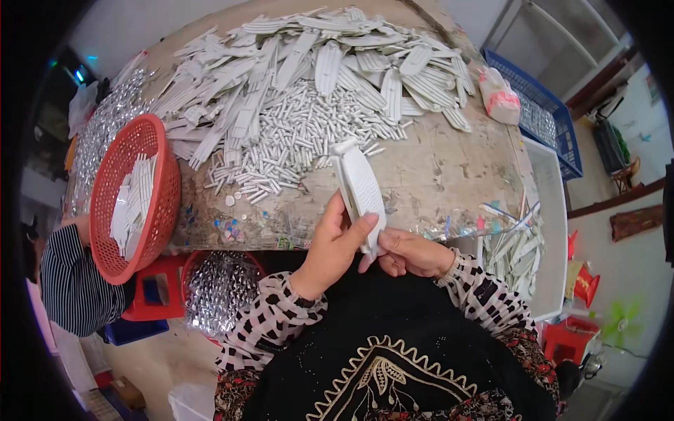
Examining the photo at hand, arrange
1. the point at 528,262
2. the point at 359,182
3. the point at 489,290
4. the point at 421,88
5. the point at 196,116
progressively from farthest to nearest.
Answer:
the point at 528,262, the point at 421,88, the point at 196,116, the point at 489,290, the point at 359,182

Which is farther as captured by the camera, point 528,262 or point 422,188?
point 528,262

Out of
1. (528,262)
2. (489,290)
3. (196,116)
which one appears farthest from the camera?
(528,262)

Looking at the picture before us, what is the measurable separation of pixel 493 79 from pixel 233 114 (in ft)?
2.152

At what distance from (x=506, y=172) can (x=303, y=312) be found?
0.523m

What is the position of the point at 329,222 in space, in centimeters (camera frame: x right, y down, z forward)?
(-2.6, 1.2, 25.1)

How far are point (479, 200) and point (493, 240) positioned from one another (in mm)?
475

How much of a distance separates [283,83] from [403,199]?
354 mm

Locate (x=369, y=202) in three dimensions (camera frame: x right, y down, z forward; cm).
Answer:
(2.0, -1.2, 26.0)

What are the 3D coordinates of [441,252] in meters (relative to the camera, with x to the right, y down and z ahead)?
(0.131, 0.059, 0.296)

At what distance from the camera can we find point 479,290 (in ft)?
0.931

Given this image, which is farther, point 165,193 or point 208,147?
point 208,147

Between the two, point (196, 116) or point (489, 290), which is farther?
point (196, 116)

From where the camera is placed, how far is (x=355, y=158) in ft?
0.790

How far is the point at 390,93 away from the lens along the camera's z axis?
1.386 feet

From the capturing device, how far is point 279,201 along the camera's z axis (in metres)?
0.394

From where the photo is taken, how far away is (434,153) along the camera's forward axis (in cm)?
42.2

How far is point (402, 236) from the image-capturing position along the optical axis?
1.055ft

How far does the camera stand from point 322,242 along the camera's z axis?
0.245m

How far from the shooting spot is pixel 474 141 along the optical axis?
0.434m

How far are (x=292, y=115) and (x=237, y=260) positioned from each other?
690 millimetres

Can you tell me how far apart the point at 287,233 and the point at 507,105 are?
0.587m

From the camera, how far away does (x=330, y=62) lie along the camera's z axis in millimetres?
396
